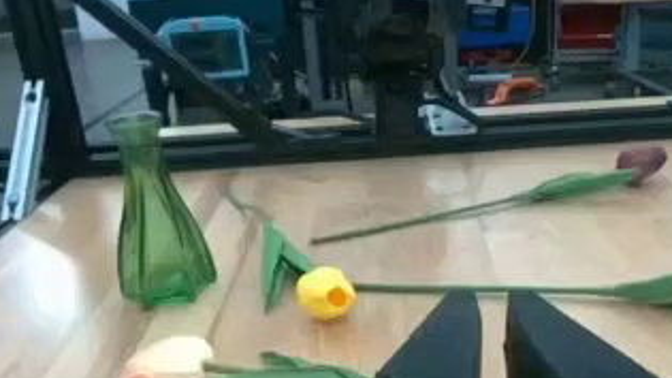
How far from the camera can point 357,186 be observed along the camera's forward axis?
67.9 cm

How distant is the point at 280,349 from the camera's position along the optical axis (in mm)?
428

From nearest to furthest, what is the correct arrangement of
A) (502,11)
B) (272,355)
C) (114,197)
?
(272,355)
(502,11)
(114,197)

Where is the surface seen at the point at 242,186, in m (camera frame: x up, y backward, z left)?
(0.002, -0.710, 0.091)

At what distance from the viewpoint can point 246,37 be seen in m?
2.703

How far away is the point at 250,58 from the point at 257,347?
8.009 feet

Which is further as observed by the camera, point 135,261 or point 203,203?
point 203,203

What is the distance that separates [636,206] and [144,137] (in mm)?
398

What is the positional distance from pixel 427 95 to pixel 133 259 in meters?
0.409

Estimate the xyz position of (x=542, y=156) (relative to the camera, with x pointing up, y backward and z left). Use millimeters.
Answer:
(34, -708, -219)

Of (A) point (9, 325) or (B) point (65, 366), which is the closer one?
(B) point (65, 366)

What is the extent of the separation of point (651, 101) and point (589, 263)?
0.406 m

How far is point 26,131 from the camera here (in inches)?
28.41

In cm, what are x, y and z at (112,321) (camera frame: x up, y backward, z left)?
(-8.9, -48.4, 14.8)

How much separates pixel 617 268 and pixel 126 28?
521 millimetres

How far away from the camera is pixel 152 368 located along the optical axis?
1.270 feet

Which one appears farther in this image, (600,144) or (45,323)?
(600,144)

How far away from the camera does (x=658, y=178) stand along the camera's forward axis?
619mm

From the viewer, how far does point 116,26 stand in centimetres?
71.7

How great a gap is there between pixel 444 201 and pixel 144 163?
270mm

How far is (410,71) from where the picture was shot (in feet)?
2.373

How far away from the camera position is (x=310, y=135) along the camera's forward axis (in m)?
0.781

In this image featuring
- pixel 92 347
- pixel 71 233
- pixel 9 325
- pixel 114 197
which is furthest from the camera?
pixel 114 197
